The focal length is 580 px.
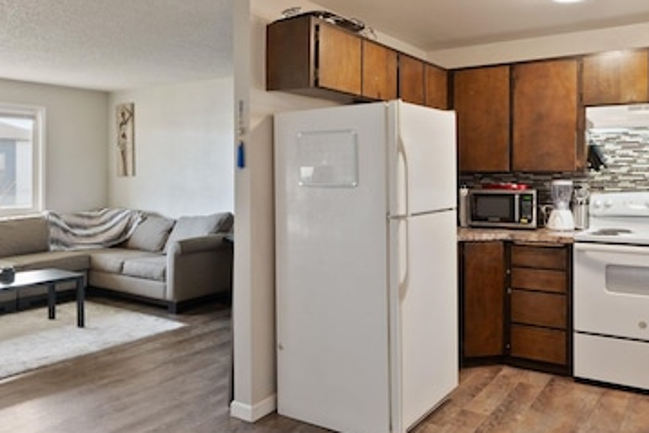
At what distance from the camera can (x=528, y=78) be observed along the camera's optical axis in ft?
13.4

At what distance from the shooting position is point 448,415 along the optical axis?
3095 millimetres

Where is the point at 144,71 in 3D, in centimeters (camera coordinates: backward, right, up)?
(-567, -181, 146)

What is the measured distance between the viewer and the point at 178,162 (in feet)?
21.5

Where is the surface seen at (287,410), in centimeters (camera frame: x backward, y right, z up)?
(-308, -20, -100)

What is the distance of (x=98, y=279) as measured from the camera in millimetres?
5940

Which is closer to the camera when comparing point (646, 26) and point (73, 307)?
point (646, 26)

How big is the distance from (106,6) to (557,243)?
3143 mm

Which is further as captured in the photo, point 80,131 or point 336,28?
point 80,131

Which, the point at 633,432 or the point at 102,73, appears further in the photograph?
the point at 102,73

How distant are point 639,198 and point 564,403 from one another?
147cm

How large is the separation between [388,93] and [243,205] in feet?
4.08

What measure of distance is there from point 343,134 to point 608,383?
2192 mm

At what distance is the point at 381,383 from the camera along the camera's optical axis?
274 centimetres

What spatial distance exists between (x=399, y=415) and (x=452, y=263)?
0.91m

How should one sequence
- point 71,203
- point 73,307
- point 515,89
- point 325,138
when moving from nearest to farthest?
point 325,138, point 515,89, point 73,307, point 71,203

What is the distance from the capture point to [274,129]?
9.98ft

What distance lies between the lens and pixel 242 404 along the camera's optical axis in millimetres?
3067

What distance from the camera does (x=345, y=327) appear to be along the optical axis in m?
2.84

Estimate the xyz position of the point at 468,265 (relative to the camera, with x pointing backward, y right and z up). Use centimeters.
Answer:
(-381, 93, -31)

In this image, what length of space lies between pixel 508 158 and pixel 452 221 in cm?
121

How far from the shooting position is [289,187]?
2972 mm

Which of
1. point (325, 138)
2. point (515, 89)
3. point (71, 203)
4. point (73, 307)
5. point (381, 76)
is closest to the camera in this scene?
point (325, 138)
